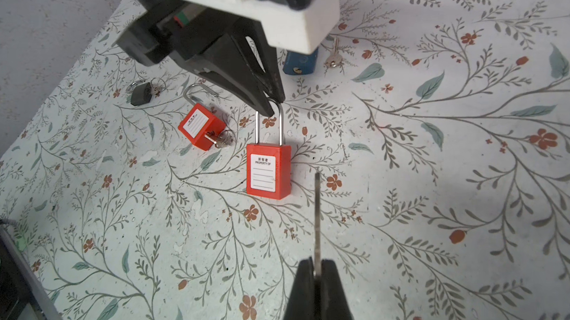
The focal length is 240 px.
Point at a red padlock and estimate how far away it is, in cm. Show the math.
Location: (268, 157)
Opposite edges: (246, 151), (291, 151)
Apparent size = 291 − 246 = 45 px
Actual size ≈ 4.1 cm
Distance from the camera = focal length × actual size ÷ apparent size = 240 × 4.1 ÷ 45 = 21.9 cm
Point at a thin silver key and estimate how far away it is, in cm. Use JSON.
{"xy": [333, 62], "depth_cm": 27.1}
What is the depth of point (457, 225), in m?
0.173
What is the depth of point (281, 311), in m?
0.191
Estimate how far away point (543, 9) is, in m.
0.212
